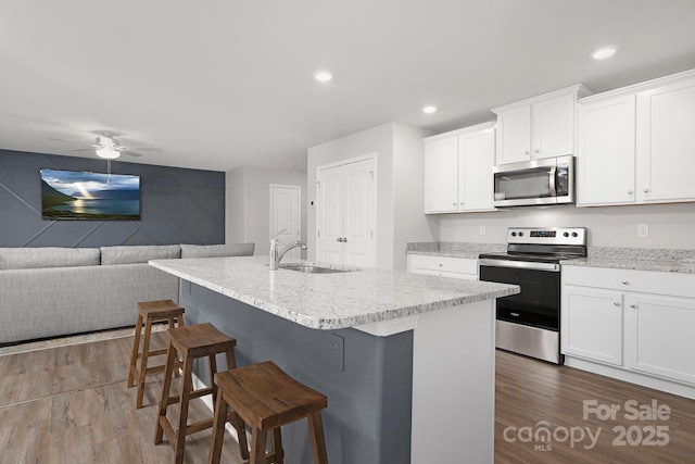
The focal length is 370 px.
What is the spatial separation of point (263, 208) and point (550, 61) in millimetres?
5750

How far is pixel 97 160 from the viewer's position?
671 cm

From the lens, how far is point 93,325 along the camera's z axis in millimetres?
4059

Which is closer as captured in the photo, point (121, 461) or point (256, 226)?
point (121, 461)

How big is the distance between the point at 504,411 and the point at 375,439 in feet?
4.96

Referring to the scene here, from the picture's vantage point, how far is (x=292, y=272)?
7.13 ft

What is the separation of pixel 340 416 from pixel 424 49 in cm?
237

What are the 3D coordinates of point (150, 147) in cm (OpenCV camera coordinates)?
(-303, -130, 574)

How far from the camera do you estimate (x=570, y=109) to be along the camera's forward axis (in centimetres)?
323

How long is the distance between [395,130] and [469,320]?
312 cm

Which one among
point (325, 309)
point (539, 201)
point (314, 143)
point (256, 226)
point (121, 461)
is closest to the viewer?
point (325, 309)

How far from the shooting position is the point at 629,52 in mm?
2617

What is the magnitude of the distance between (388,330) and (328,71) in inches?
93.7

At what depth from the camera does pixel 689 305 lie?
249 cm

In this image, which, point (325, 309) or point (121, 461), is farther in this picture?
point (121, 461)

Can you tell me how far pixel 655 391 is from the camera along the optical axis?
2660 millimetres

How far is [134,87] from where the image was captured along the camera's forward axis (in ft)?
10.9

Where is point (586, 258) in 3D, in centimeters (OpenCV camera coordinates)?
(214, 23, 334)

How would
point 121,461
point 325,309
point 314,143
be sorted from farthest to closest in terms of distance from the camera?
point 314,143 > point 121,461 > point 325,309

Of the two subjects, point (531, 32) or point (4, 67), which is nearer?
point (531, 32)

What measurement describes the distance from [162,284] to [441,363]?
12.9ft

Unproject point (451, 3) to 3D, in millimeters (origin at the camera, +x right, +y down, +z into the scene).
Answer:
(579, -1274, 2086)

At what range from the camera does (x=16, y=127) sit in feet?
15.2
